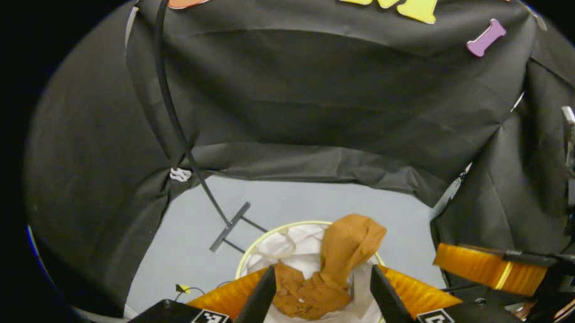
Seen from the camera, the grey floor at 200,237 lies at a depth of 78.4 cm.
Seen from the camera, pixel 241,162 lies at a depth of 98.3 cm.
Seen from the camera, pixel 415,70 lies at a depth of 48.0 cm.
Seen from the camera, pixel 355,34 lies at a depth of 44.0 cm.
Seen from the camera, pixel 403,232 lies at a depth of 75.0 cm.
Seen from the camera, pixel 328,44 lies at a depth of 48.4 cm.
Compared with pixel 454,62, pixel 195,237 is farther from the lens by 37.9 cm.
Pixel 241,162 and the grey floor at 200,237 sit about 45.1 cm from each other.
